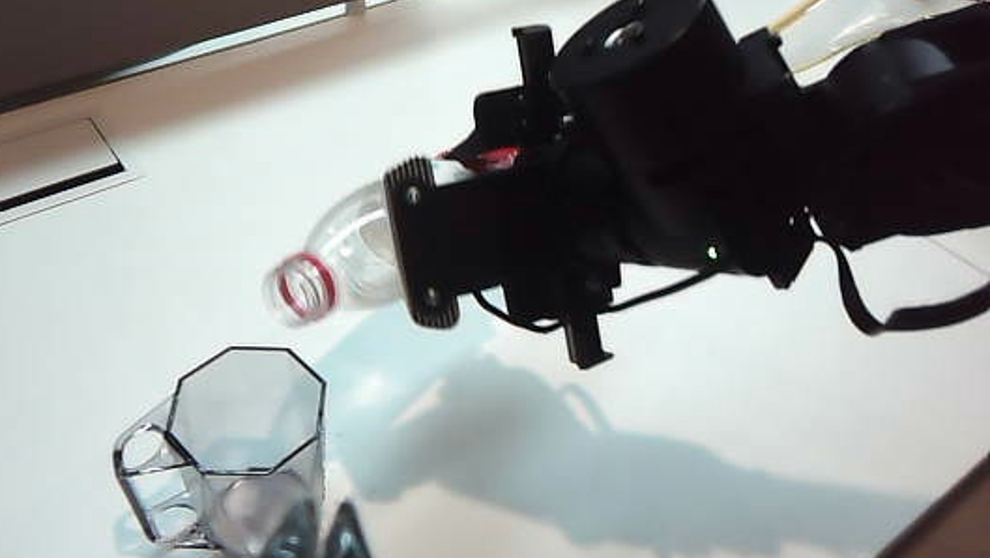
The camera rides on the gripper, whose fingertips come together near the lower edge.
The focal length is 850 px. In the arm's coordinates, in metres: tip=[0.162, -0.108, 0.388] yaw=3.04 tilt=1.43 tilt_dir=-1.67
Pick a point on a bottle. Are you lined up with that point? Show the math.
Bottle: pixel (343, 270)
Spot straight below the gripper: below the picture
Gap right in the picture ~ -0.025 m
Gap up in the picture ~ 0.246 m
Picture right, in the arm's axes = (cos(yaw), sin(yaw)) = (cos(3.04), sin(3.04)) = (-0.995, 0.101)
Picture up, in the arm's axes = (-sin(yaw), cos(yaw)) = (-0.101, -0.995)
Move = gap right * picture right + gap up * picture up = -0.025 * (-0.995, 0.101) + 0.246 * (-0.101, -0.995) = (0.000, -0.247) m
Goal = tip + move = (0.162, -0.108) + (0.000, -0.247) = (0.162, -0.355) m
Distance to move = sqrt(0.000**2 + (-0.247)**2) = 0.247 m
Lined up (within 0.02 m)? 0.247 >= 0.02, so no
